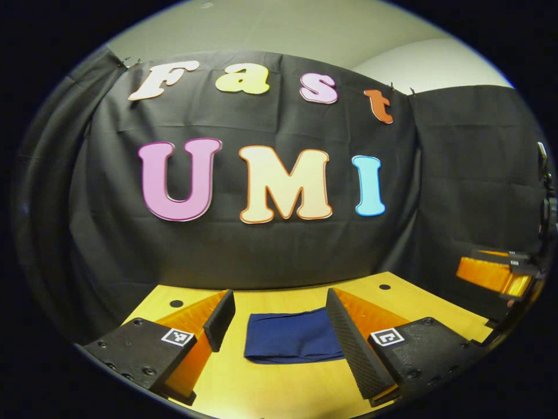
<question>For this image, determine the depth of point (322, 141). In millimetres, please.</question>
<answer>Approximately 521 millimeters.</answer>
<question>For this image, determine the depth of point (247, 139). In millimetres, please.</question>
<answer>Approximately 462 millimeters.</answer>
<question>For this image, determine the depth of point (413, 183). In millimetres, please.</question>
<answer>Approximately 627 millimeters.</answer>
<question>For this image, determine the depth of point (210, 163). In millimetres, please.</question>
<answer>Approximately 450 millimeters.</answer>
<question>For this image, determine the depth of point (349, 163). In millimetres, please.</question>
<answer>Approximately 547 millimeters.</answer>
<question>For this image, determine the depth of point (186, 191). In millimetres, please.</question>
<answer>Approximately 453 millimeters.</answer>
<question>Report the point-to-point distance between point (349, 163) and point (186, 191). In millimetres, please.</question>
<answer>Just about 491 millimeters.</answer>
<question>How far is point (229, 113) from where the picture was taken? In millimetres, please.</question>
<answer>Depth: 431 millimeters.</answer>
